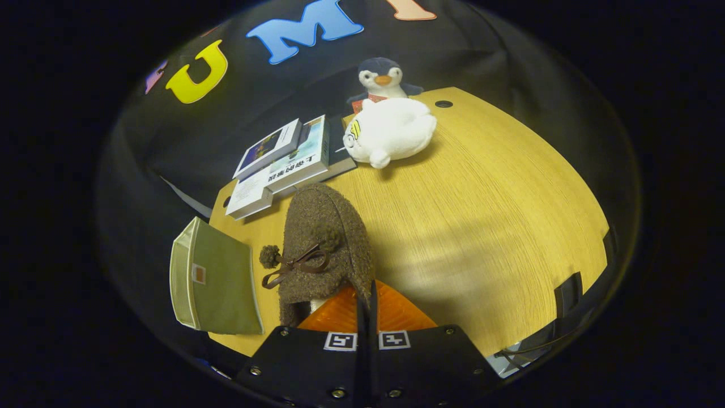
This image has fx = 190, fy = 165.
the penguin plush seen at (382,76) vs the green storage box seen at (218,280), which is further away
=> penguin plush
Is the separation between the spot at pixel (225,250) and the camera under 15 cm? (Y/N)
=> N
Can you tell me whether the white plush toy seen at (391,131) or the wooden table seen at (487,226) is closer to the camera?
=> wooden table
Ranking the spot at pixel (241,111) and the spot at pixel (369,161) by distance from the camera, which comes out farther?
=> spot at pixel (241,111)
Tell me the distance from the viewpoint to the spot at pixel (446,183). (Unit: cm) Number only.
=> 30.8
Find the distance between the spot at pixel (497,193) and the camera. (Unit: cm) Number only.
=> 26.4
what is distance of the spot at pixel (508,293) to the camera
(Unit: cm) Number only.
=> 18.2
